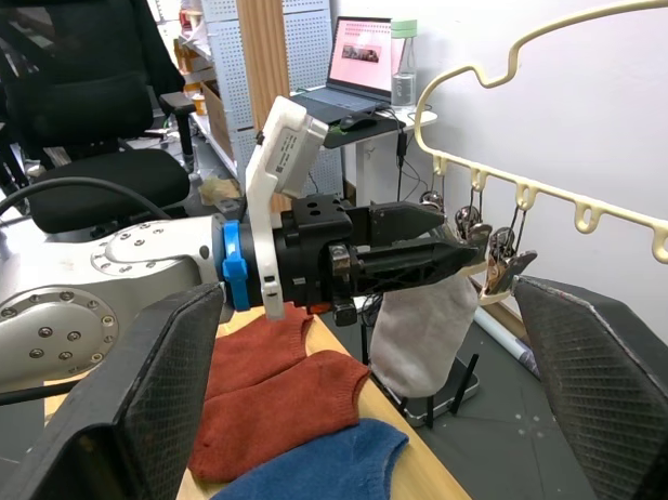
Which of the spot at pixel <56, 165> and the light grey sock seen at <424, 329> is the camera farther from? spot at pixel <56, 165>
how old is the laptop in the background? Can't tell the laptop's age from a photo.
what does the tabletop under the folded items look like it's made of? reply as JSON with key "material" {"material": "wood"}
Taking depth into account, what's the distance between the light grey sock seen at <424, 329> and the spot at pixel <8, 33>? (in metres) 1.466
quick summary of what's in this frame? A robot arm with a black gripper is at a cream hanger with metal clips where a grey sock hangs, with red and blue knit items on a wooden table below and an office chair and laptop behind.
